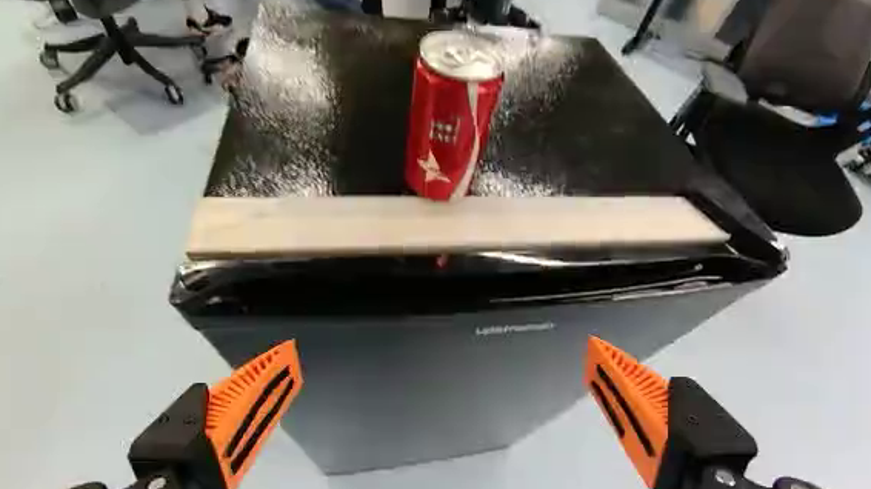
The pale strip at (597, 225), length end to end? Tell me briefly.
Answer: Looks like 17in.
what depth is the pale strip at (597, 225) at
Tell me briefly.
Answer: 12in from the camera.
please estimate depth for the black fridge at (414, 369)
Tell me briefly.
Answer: Roughly 14in from the viewpoint.
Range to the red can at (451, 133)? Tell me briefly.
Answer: Estimated at 10in.
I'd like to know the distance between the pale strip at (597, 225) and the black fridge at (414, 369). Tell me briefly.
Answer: About 8in apart.
